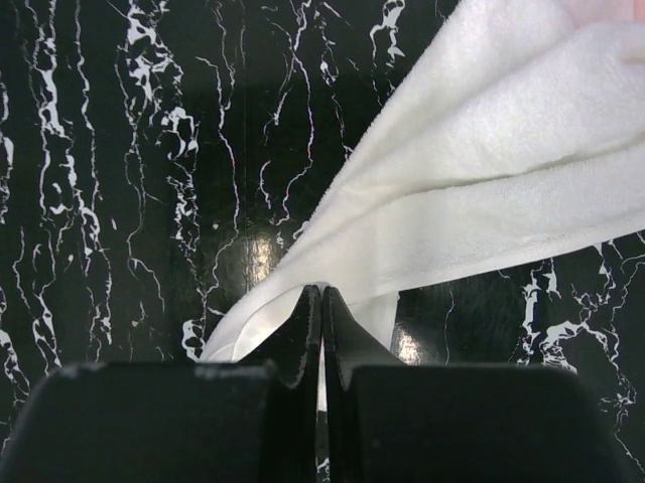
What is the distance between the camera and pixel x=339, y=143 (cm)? 32.1cm.
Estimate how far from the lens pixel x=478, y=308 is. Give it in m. 0.313m.
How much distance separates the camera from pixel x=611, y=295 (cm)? 29.4cm.
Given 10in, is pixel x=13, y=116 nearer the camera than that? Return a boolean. False
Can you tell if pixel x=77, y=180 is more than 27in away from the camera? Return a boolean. False
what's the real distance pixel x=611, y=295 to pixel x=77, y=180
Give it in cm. 46.7cm.
